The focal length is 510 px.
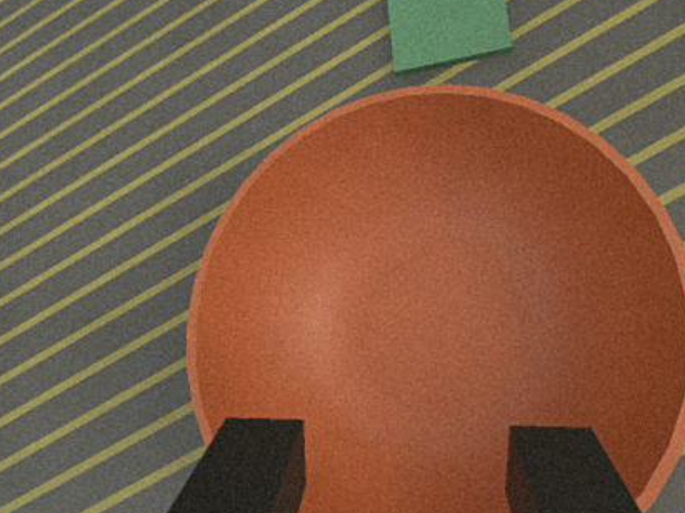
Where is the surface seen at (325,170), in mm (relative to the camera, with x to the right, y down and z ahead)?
(-5, -30, 179)

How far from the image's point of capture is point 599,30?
7.59 inches

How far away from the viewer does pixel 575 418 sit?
0.15m

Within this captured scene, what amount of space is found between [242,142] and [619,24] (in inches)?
6.42

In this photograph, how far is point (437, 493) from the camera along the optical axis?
15.8 cm

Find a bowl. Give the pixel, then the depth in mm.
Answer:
(444, 312), 183 mm

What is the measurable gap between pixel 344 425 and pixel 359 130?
0.330 feet

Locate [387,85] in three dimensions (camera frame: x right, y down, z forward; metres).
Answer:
(0.020, -0.073, 0.217)

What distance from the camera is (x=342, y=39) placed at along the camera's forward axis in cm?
23.0

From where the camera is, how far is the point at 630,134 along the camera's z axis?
7.09 inches

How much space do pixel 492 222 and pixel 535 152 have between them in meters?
0.03

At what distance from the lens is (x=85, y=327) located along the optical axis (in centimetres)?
23.6

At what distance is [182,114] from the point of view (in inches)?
9.76

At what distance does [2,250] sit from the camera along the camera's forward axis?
0.860ft

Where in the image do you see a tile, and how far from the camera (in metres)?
(447, 14), 0.211 metres
